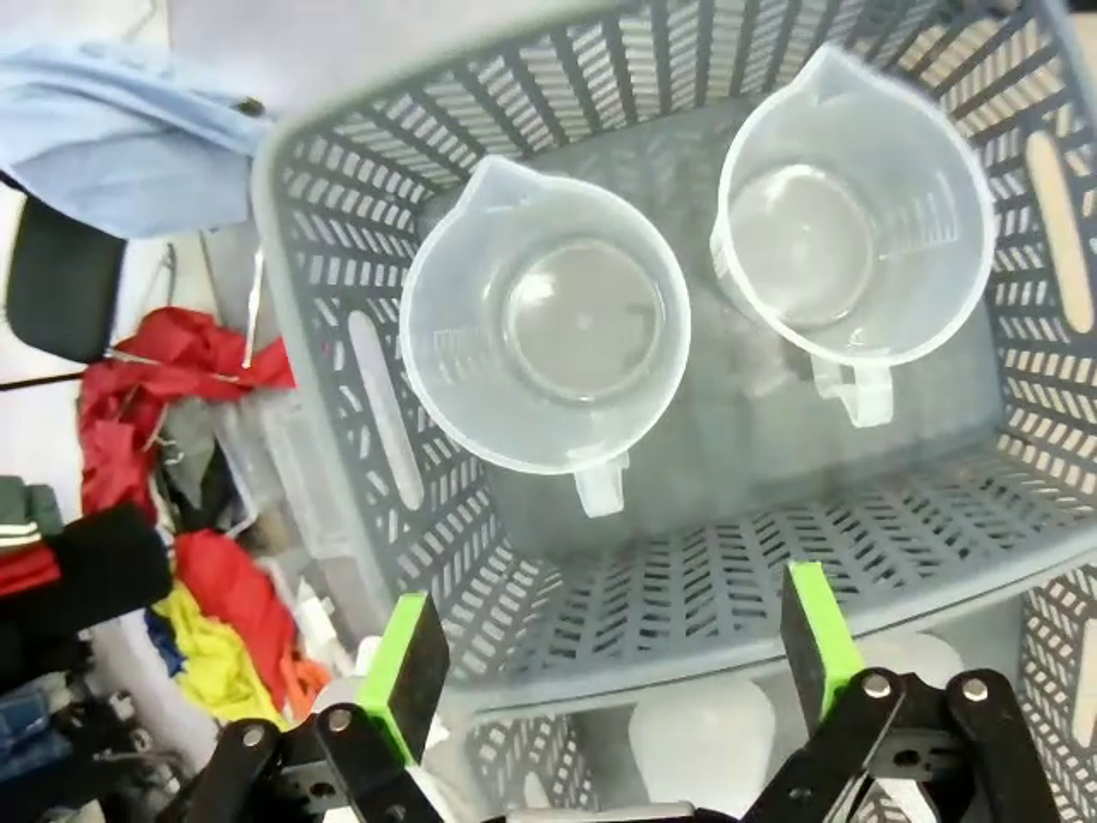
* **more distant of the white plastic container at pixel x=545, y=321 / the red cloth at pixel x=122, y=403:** The red cloth.
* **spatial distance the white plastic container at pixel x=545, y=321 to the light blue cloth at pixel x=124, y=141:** 983 millimeters.
